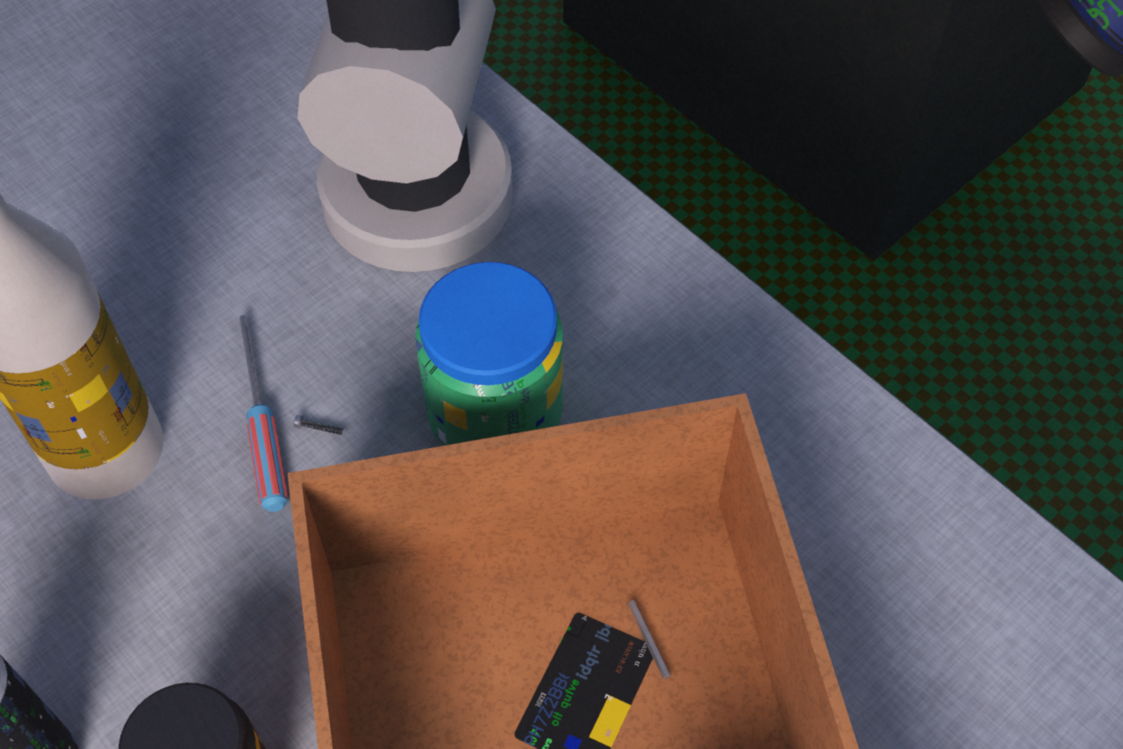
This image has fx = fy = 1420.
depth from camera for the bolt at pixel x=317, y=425 Approx. 36.5 in
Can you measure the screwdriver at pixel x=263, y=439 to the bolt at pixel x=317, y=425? Approx. 1.4 in
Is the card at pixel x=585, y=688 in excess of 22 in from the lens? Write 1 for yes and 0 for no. 1
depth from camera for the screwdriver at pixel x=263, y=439 Approx. 35.8 in
